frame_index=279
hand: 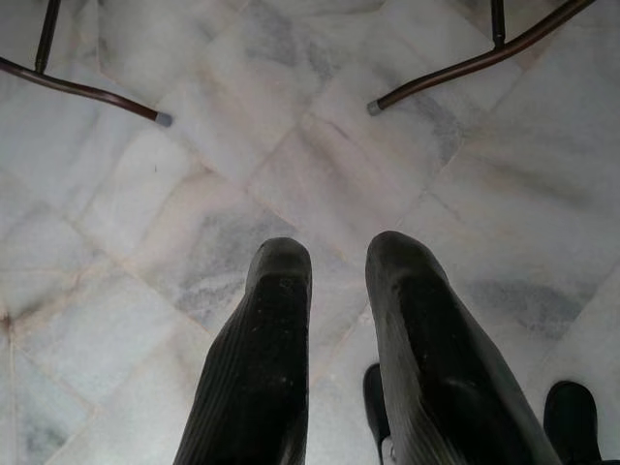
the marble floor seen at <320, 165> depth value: 75.0 cm.
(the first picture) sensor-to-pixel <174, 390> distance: 69.4 cm.
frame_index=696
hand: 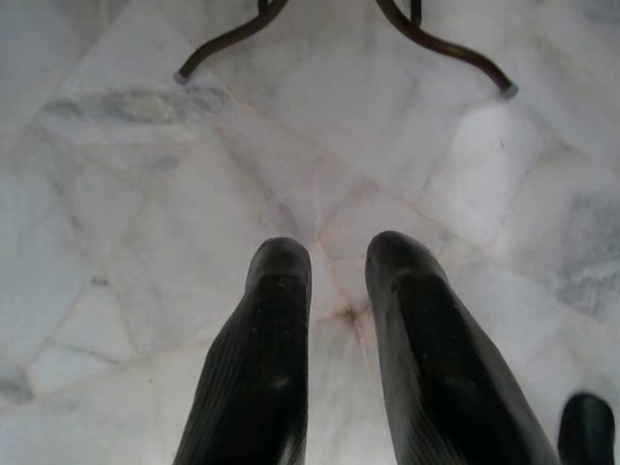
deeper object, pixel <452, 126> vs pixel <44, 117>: Pixel <44, 117>.
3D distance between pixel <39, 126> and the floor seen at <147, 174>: 28.7 cm.
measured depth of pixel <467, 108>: 72.8 cm.
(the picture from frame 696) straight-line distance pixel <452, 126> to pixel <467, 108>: 4.5 cm.
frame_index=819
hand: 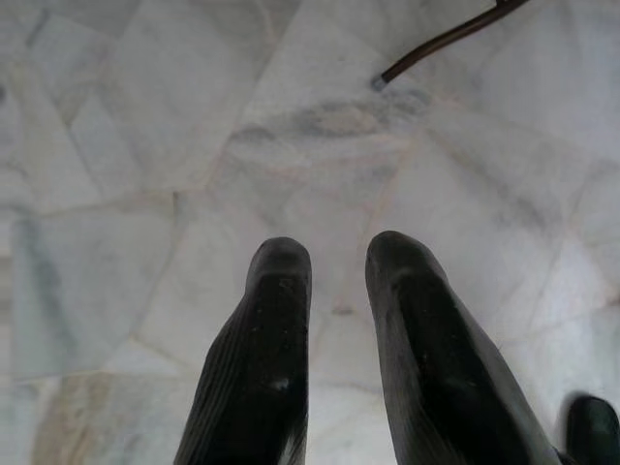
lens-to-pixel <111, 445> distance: 68.9 cm.
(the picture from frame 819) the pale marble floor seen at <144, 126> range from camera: 82.1 cm.
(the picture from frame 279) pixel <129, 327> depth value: 72.9 cm.
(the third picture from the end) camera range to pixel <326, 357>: 67.3 cm.
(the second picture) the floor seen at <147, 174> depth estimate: 76.2 cm.
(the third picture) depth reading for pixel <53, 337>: 77.3 cm.
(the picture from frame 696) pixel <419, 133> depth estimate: 72.5 cm.
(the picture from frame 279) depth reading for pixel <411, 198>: 71.5 cm.
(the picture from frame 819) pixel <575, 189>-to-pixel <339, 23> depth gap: 12.7 cm.
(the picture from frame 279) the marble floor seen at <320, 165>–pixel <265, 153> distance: 11.0 cm.
